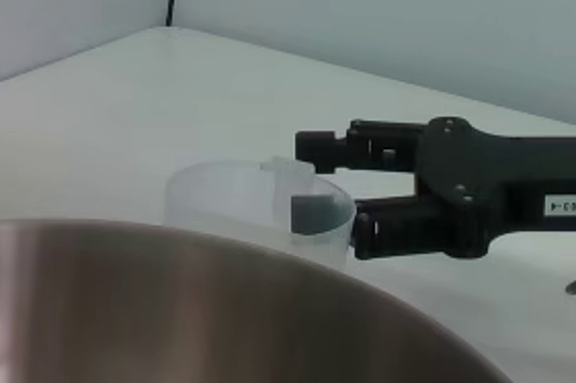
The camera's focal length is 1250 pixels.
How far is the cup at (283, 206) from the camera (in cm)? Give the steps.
Physical span ≈ 7.2 cm
Opposite edges: (170, 178), (351, 223)
Span in the image = √((351 − 170)² + (223 − 178)²) = 187 px
Depth = focal length × physical span ÷ span in the image = 1250 × 7.2 ÷ 187 = 48.1 cm
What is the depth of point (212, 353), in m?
0.387
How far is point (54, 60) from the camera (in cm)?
83.8
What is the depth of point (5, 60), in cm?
77.9
